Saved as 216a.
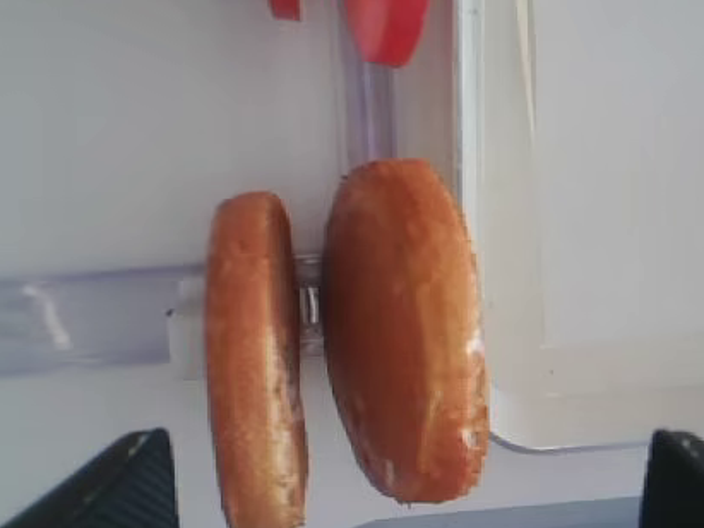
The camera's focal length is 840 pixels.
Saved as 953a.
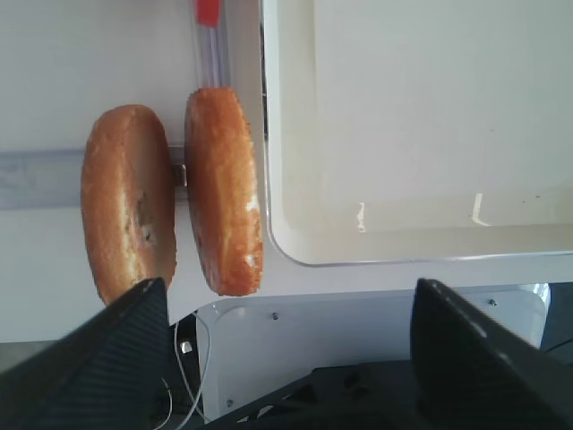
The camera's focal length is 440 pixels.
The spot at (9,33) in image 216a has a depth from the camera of 27 centimetres.
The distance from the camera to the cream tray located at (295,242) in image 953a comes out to 27 centimetres.
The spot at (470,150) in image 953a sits 27 centimetres from the camera.
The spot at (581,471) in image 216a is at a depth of 32 centimetres.
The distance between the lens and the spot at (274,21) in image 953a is 23 centimetres.
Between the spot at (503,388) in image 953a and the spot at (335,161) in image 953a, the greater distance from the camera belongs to the spot at (335,161) in image 953a.
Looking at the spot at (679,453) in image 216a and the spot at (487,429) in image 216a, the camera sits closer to the spot at (679,453) in image 216a.
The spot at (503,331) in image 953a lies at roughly 9 centimetres from the camera.
